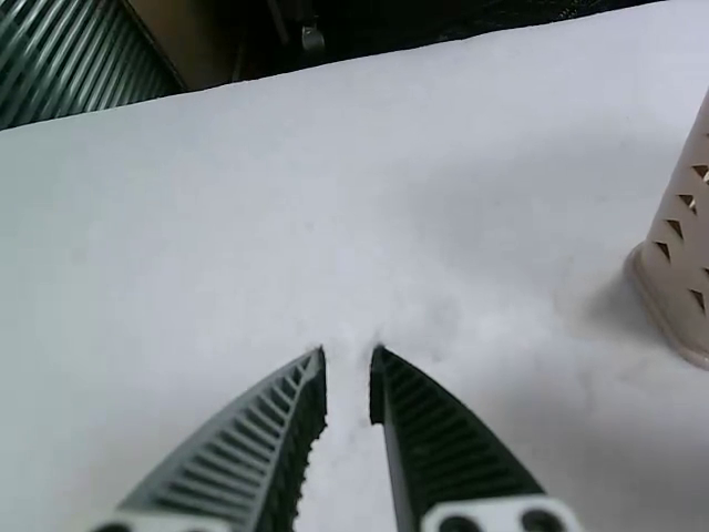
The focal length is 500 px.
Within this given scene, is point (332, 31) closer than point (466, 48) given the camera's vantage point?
No

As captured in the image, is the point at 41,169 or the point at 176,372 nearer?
the point at 176,372

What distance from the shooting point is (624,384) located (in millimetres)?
221

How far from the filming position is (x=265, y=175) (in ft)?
1.145

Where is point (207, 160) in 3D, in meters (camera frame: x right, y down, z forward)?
(-0.110, -0.079, 0.371)

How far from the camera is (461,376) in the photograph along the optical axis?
23.8cm

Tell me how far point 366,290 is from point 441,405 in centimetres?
17.2

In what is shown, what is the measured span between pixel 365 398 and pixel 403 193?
0.134 metres

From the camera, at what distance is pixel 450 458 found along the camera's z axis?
91 millimetres

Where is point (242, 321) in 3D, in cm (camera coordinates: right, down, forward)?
(-6.4, 3.1, 28.2)

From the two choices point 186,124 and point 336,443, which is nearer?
point 336,443

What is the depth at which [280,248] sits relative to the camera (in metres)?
0.308

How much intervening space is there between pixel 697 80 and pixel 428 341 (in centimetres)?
25.0

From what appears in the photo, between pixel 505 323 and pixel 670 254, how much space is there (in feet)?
0.254

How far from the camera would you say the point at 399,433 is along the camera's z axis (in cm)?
10.0

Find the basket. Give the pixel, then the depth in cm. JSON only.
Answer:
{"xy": [675, 288], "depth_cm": 22.3}

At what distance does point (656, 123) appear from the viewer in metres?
0.306

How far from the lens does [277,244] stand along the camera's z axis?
1.017 ft
